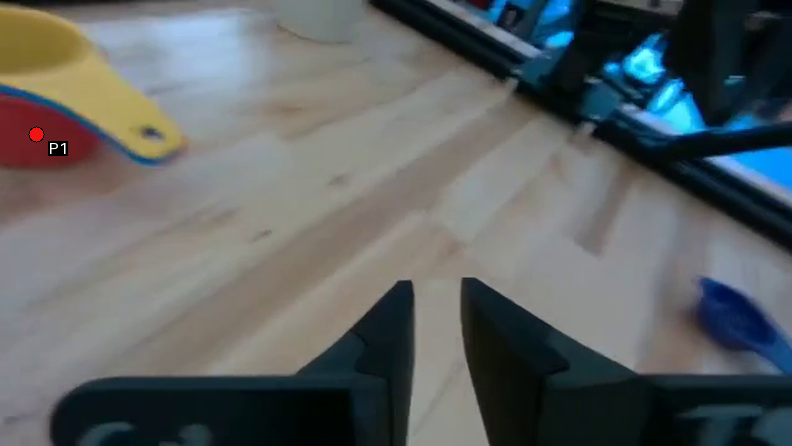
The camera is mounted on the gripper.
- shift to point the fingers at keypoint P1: 8.3 inches to the left, then 1.1 inches up
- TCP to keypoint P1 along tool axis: 5.0 inches
